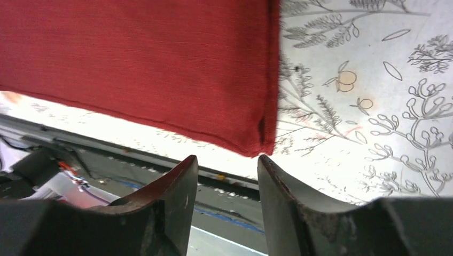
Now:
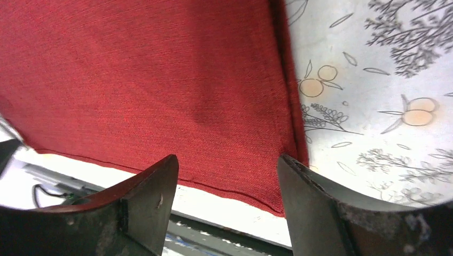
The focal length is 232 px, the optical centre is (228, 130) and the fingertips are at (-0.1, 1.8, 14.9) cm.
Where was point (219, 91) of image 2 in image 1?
out of view
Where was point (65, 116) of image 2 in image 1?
[29, 42]
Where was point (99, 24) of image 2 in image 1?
out of view
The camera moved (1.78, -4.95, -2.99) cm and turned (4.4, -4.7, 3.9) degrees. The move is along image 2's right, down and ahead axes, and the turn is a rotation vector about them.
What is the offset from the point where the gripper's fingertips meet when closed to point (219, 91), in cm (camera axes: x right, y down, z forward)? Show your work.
Same point in image 1: out of view, so can't triangulate
Depth by eye ≈ 14.3 cm
Right of the camera = (x - centre x) × depth / focal length = (219 - 228) × 14.3 / 232 = -0.6 cm
Down from the camera = (y - centre y) × depth / focal length = (91 - 130) × 14.3 / 232 = -2.4 cm
Offset = (right, down, depth) - fingertips = (-0.6, -2.4, 14.3) - (-0.1, 1.8, 14.9) = (-0.5, -4.2, -0.6) cm
Between the fingers? no
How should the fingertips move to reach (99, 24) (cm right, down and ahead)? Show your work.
Same point in image 1: out of view, so can't triangulate
Depth by eye ≈ 15.6 cm
Right of the camera = (x - centre x) × depth / focal length = (99 - 228) × 15.6 / 232 = -8.7 cm
Down from the camera = (y - centre y) × depth / focal length = (24 - 130) × 15.6 / 232 = -7.1 cm
Offset = (right, down, depth) - fingertips = (-8.7, -7.1, 15.6) - (-0.1, 1.8, 14.9) = (-8.6, -8.9, 0.7) cm
Between the fingers? no
